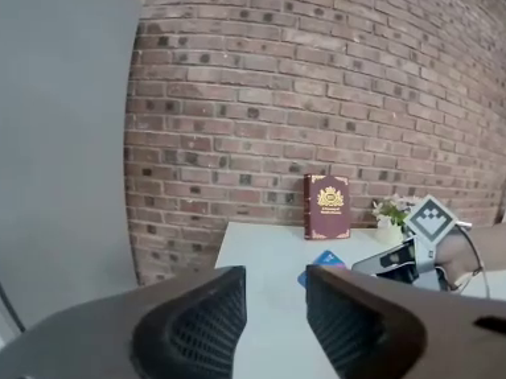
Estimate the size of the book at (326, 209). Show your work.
Actual size ≈ 21.2 cm
Edge pixels: (326, 176), (326, 238)
Size in pixels = 238 - 176 = 62 px
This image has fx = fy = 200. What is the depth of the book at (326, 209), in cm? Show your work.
Distance from the camera = focal length * actual size / size in pixels = 200 * 21.2 / 62 = 68.4 cm
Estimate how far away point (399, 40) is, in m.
0.670
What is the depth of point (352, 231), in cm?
73.4
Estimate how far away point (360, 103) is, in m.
0.698
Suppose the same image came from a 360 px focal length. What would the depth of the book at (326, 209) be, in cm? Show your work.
Distance from the camera = focal length * actual size / size in pixels = 360 * 21.2 / 62 = 123.1 cm
